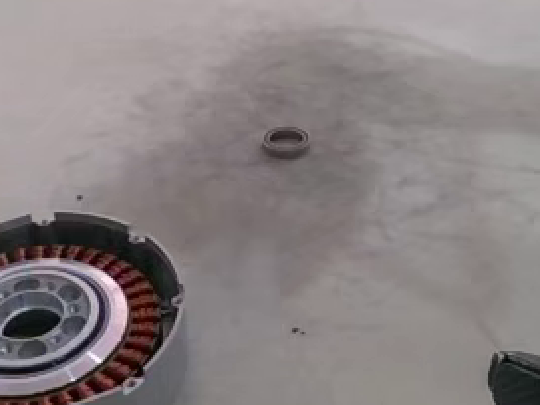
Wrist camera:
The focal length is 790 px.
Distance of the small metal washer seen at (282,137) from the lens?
About 346 mm.

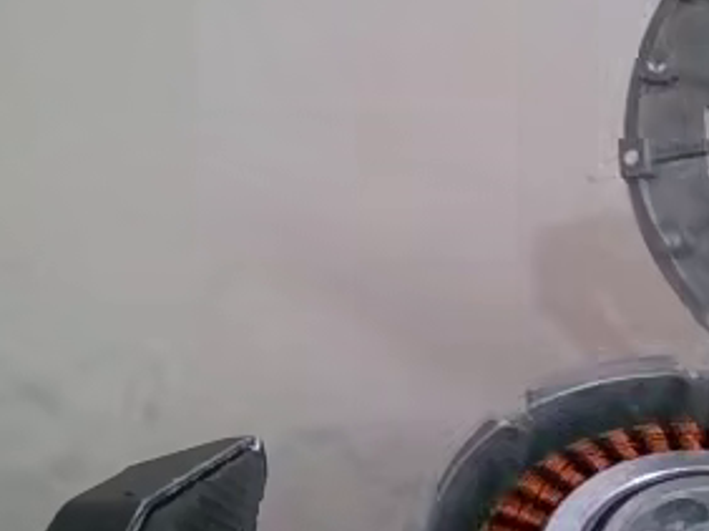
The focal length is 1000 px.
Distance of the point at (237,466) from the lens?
About 96 mm.

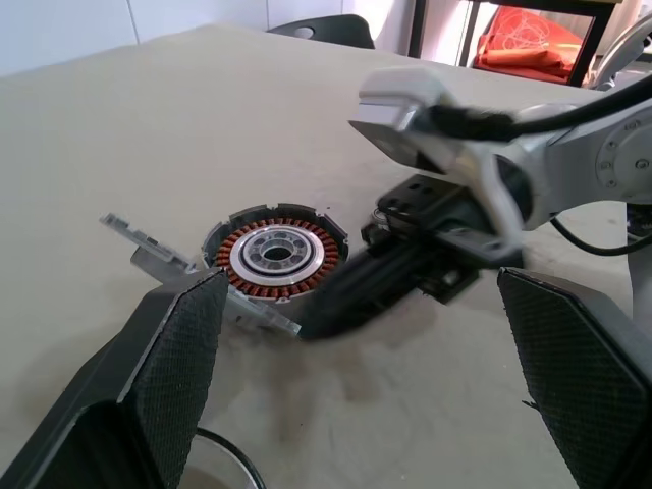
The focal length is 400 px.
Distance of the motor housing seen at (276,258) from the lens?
About 204 mm.

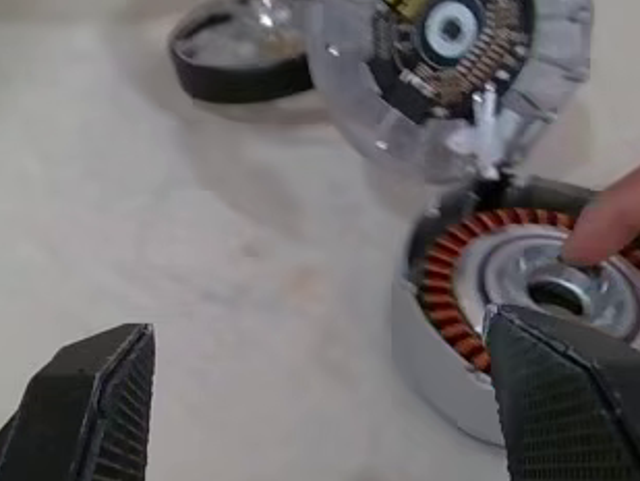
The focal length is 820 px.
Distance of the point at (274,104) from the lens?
About 331 mm.

